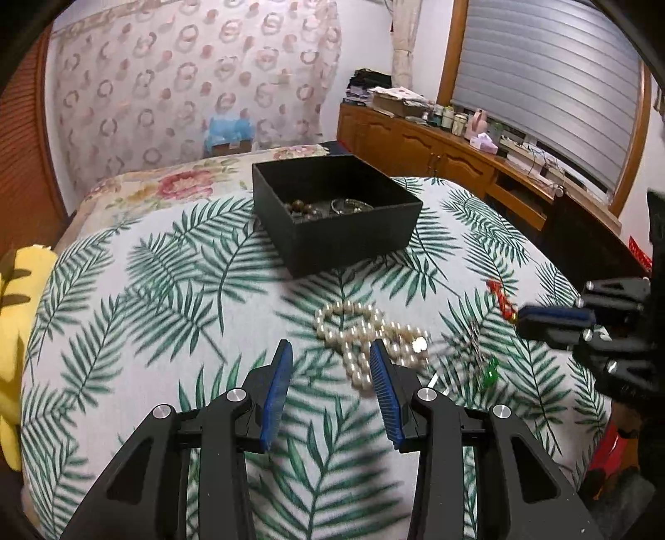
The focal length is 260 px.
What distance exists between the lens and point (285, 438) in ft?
0.406

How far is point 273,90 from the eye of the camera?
60.77 inches

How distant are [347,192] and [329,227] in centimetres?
14.7

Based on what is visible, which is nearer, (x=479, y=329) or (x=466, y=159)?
(x=479, y=329)

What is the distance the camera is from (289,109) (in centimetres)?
170.7

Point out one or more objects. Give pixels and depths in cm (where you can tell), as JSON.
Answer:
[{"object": "wooden dresser", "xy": [435, 153], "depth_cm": 130.5}, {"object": "red cord", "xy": [501, 296]}, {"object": "pearl necklace", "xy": [361, 336]}, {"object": "black open box", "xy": [332, 211]}, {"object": "palm-leaf cloth", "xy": [145, 290], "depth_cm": 17.9}, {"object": "yellow plush", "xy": [17, 316]}]

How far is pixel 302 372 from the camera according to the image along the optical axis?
0.155 m

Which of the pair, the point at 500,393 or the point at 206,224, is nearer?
the point at 500,393

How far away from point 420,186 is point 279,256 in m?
0.284

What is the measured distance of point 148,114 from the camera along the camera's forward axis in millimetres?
1165

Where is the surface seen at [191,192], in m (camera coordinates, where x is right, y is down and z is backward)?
(-0.565, -0.365, -0.872)

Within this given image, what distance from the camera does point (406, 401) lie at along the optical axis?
0.252ft

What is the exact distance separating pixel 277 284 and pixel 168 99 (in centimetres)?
199.1

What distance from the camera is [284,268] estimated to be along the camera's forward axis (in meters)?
0.218

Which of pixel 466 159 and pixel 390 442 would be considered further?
pixel 466 159

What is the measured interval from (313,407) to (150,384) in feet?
0.361

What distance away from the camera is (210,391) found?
13.5cm

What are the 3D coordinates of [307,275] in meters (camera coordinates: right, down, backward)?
(-0.021, -0.006, -0.213)
